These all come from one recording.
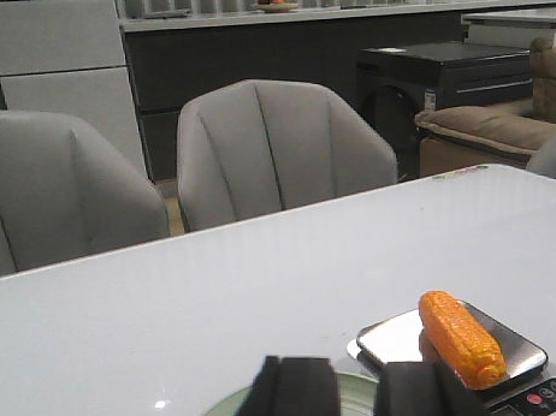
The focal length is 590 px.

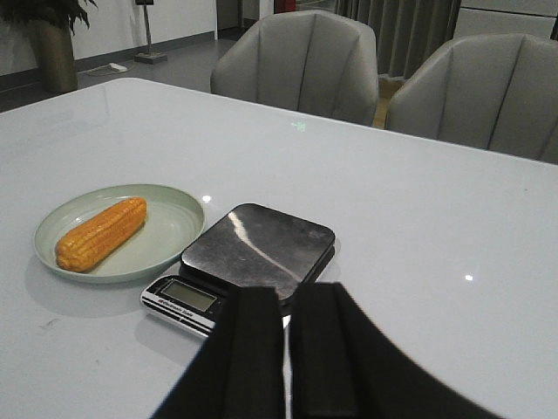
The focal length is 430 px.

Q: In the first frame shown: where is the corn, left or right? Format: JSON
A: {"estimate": "right"}
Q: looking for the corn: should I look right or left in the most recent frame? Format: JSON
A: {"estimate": "left"}
